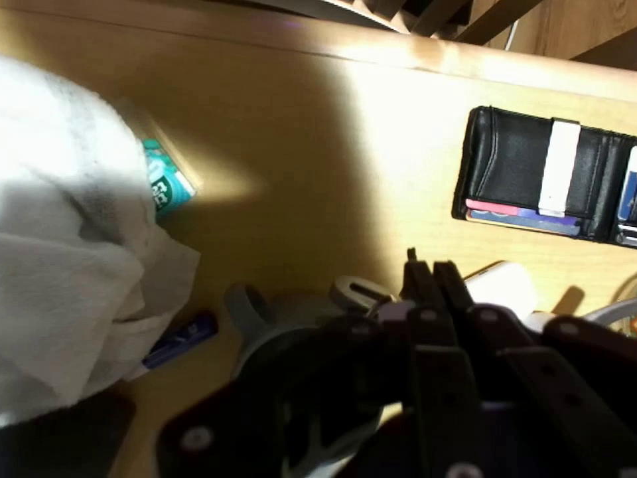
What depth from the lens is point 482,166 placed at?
0.342 metres

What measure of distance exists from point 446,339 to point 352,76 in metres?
0.256

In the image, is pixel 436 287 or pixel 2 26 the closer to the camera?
pixel 436 287

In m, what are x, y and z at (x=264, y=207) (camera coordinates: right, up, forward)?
(-0.037, 0.022, 0.341)

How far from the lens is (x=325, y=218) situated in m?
0.347

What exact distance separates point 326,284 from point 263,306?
5.4cm

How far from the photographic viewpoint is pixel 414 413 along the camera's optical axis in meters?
0.086

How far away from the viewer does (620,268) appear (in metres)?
0.379

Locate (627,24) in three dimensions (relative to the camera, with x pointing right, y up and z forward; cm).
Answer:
(76.1, 53.0, 117.0)

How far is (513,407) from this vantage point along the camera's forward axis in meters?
0.094

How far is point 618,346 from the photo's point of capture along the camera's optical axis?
0.109m

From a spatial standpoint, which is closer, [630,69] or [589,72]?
[589,72]

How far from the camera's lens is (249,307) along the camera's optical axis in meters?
0.309

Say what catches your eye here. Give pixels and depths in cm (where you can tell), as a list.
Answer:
- keys (357, 300)
- open wallet (529, 173): 34.6 cm
- white towel (32, 253): 20.9 cm

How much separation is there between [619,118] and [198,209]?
31.7 cm

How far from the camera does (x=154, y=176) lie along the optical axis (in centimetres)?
31.3

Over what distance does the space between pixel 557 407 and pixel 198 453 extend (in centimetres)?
6.3

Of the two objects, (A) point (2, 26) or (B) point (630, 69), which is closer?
(A) point (2, 26)
